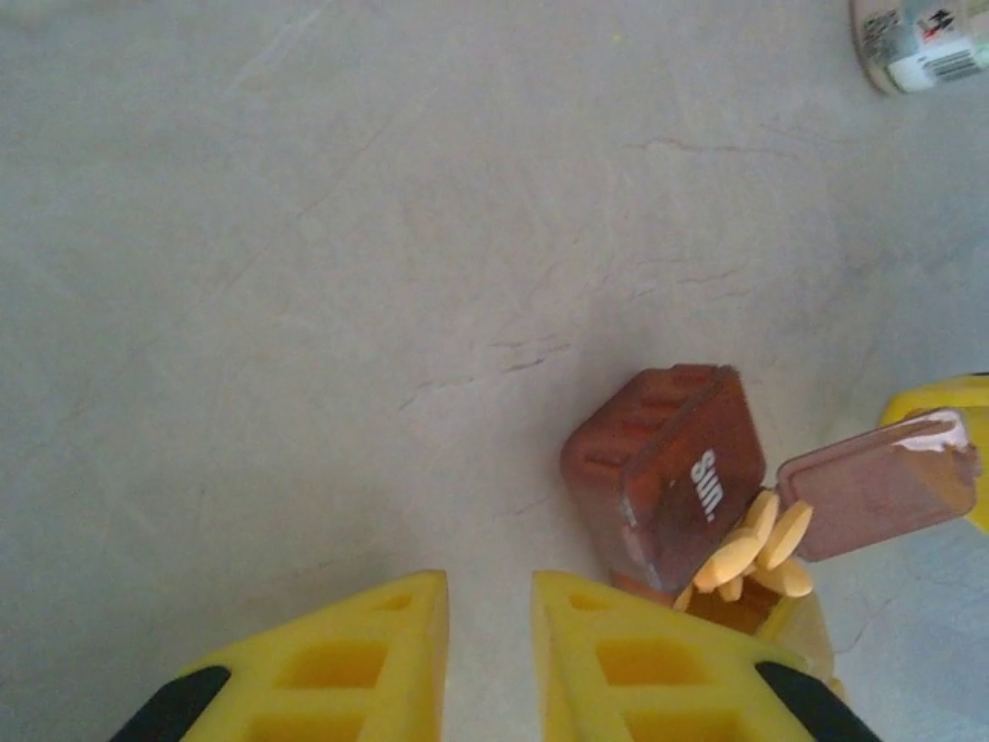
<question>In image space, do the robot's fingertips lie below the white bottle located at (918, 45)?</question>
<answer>Yes.</answer>
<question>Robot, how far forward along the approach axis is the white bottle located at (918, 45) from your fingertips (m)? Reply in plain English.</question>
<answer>Looking down the gripper's axis, the fingertips are behind the white bottle located at (918, 45) by 0.136 m.</answer>
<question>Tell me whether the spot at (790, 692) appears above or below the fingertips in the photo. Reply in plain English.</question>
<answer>The spot at (790, 692) appears below the fingertips in the photo.</answer>
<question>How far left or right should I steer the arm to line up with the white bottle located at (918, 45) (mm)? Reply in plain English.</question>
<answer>The off-center distance of the white bottle located at (918, 45) from the gripper centerline is 129 mm right.</answer>
